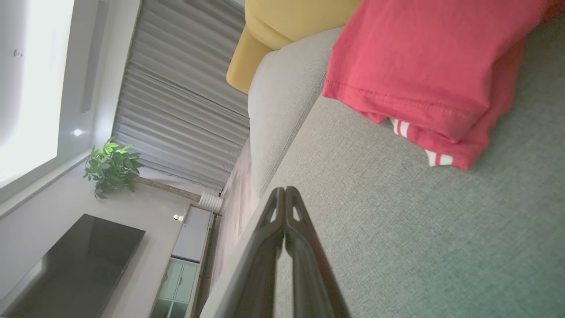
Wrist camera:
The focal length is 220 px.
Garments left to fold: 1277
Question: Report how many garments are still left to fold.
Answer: 1277 garments

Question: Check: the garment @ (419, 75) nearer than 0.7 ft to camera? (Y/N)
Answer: Y

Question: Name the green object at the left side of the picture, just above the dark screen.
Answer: A leafy plant

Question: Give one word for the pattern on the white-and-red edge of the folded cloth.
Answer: Striped

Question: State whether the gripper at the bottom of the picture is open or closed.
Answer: The gripper is closed.

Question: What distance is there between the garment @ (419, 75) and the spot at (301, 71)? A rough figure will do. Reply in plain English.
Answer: Roughly 2 ft.

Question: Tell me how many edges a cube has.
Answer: A cube has 12 edges.

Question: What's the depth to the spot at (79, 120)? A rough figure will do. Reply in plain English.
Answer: Its depth is about 10 ft.

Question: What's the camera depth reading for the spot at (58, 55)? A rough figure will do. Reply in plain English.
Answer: I'd estimate 8 ft.

